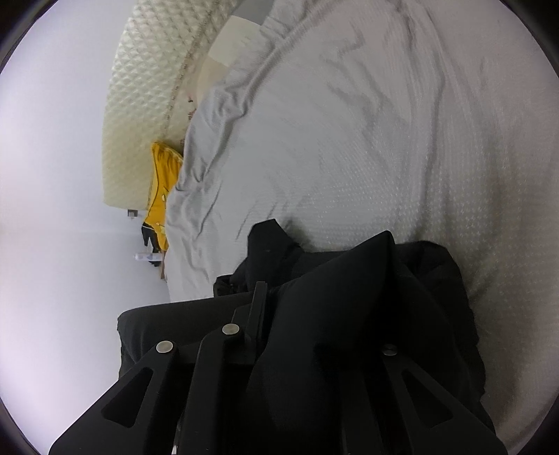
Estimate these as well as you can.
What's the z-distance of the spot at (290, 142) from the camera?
31.5 centimeters

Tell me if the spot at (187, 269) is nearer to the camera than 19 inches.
no

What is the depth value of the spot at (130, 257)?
152.4 centimeters

